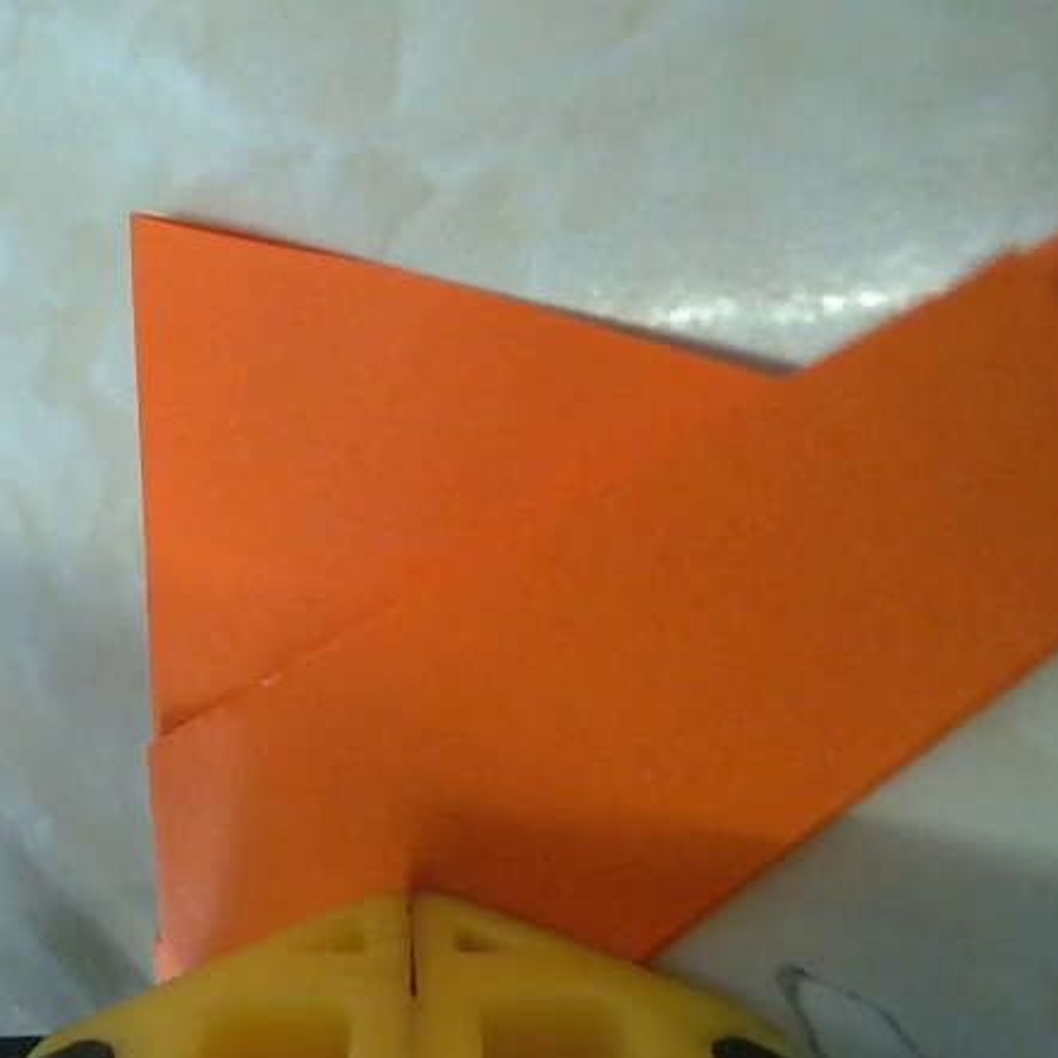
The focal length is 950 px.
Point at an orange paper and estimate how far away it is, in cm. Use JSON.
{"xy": [618, 712], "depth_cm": 6.9}
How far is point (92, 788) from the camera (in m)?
0.14
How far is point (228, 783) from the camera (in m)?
0.11
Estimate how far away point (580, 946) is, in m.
0.08
